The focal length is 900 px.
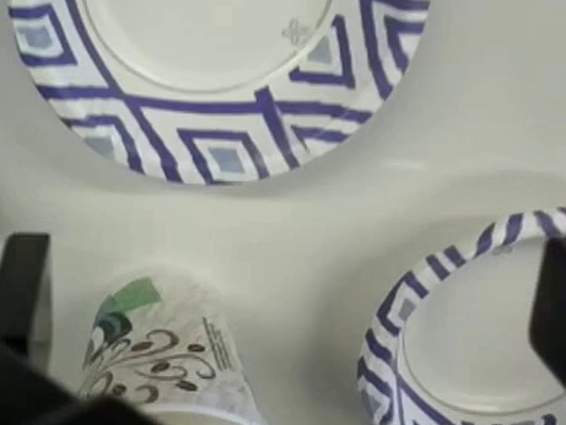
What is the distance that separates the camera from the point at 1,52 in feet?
1.132

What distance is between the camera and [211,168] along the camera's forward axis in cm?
34.6

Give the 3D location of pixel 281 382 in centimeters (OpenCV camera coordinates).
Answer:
(-0.2, 8.2, 44.3)

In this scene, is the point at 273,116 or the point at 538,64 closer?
the point at 273,116

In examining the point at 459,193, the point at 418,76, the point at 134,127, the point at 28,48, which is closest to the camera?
the point at 28,48

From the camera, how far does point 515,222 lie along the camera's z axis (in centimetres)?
37.8

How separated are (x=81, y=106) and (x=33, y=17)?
0.125 feet

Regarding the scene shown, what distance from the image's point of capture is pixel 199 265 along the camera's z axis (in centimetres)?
40.5

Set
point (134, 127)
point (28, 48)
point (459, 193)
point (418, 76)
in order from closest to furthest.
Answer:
point (28, 48), point (134, 127), point (418, 76), point (459, 193)

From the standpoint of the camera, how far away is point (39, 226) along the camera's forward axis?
383 millimetres

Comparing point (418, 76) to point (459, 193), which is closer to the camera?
point (418, 76)

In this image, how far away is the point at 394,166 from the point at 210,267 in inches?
3.58

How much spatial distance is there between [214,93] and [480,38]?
0.355 feet

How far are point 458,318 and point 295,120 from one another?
0.139 metres

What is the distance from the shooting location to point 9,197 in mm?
374

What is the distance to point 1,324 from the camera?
12.3 centimetres

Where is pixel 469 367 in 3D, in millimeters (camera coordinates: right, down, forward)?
(85, 73, 449)

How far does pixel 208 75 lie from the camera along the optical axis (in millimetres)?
361

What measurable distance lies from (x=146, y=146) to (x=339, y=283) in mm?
124

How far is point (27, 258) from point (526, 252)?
32.0cm

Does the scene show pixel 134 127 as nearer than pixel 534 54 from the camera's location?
Yes

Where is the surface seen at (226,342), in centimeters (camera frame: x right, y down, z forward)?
(-2.3, 5.2, 36.3)

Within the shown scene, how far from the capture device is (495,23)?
375mm
